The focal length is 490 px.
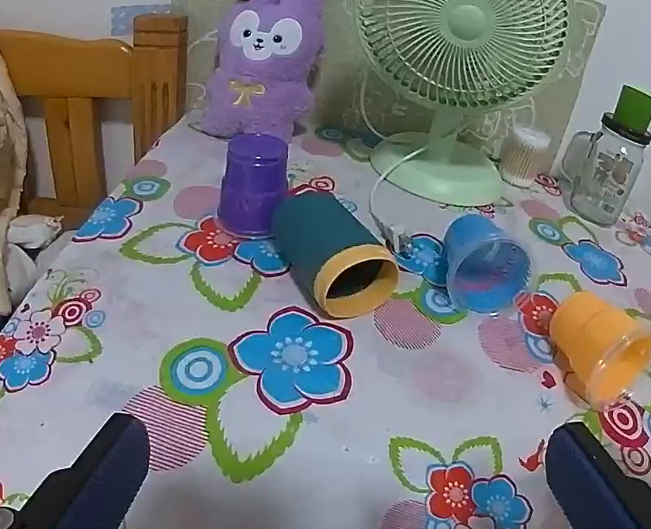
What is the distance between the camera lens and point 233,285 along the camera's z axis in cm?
38.2

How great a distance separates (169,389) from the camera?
0.292m

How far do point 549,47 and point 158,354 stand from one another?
1.445 ft

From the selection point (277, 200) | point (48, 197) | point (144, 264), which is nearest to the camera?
point (144, 264)

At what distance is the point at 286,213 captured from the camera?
0.397 meters

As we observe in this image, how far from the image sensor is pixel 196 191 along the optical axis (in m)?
0.487

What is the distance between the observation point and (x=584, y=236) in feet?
1.789

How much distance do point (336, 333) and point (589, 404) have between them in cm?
20.4

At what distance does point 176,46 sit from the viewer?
1.893 ft

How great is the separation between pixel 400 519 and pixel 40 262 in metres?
0.600

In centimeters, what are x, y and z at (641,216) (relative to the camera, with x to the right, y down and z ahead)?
(48.5, -7.8, 63.4)

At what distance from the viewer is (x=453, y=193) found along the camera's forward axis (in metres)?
0.548

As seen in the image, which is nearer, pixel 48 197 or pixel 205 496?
pixel 205 496

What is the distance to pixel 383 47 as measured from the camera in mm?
446

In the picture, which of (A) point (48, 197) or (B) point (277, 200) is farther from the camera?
(A) point (48, 197)

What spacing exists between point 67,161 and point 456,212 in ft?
1.963

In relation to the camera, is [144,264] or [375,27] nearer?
[144,264]

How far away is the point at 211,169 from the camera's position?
0.529m

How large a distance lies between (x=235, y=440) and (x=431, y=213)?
342 millimetres

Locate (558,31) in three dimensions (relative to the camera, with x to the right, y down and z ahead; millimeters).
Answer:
(223, -229, 393)

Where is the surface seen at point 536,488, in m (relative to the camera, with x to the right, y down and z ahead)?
(0.133, 0.142, 0.263)

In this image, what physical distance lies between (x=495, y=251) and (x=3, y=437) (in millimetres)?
410

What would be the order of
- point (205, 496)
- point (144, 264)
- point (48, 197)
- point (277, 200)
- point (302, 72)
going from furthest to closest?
point (48, 197), point (302, 72), point (277, 200), point (144, 264), point (205, 496)
